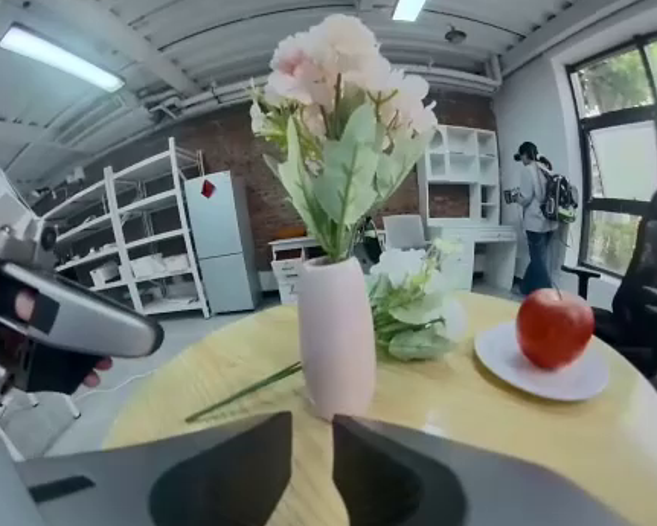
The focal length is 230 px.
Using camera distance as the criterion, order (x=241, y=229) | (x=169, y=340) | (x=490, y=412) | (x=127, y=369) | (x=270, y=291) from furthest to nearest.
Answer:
(x=270, y=291) → (x=241, y=229) → (x=169, y=340) → (x=127, y=369) → (x=490, y=412)

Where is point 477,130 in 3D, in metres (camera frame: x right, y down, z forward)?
(1.753, -1.633, 2.394)

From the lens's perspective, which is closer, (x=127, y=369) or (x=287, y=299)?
(x=127, y=369)

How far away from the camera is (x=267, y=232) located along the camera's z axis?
2.838m

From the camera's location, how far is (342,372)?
150 millimetres

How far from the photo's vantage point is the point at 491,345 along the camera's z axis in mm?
230

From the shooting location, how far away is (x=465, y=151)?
8.112 feet

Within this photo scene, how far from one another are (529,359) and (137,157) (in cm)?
408.3

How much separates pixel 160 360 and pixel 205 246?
1248 mm

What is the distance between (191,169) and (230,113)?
2.822 feet

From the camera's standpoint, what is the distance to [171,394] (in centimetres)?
20.6

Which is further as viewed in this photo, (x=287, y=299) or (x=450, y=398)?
(x=287, y=299)

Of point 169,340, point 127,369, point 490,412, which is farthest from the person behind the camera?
point 169,340

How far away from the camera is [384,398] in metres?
0.181

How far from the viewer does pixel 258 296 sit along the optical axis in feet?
8.960

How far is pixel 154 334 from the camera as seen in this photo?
0.117 m

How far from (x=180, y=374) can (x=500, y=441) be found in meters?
0.351

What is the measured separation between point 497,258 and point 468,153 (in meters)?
1.308

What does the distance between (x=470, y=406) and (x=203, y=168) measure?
3.327 m

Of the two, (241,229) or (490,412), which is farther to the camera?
(241,229)

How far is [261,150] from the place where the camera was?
8.797ft

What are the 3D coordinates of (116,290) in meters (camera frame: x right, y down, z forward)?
(-3.229, 0.284, 2.746)

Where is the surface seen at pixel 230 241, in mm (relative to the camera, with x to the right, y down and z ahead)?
(-1014, -243, 2325)
